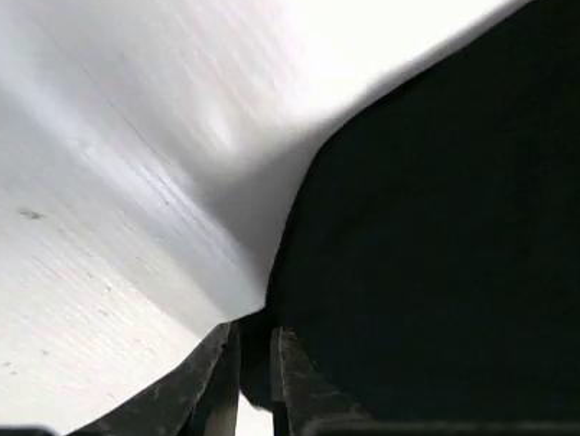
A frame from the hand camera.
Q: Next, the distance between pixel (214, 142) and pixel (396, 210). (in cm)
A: It's about 6.4 centimetres.
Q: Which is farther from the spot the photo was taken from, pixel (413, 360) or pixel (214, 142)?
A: Looks like pixel (413, 360).
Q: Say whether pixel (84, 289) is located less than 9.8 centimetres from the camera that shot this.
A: No.
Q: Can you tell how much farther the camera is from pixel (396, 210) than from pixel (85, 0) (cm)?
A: Roughly 5.1 centimetres.
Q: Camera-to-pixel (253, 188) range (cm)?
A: The camera is 17.7 centimetres from pixel (253, 188).
